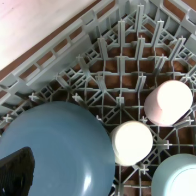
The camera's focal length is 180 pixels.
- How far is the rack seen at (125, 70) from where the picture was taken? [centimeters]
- roughly 39 cm
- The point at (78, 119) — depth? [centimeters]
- roughly 26 cm
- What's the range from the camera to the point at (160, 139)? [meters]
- roughly 0.34 m
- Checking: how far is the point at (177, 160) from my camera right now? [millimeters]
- roughly 270 mm
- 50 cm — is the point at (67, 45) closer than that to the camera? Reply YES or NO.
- YES
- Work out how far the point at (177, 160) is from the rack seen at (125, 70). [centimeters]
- roughly 21 cm
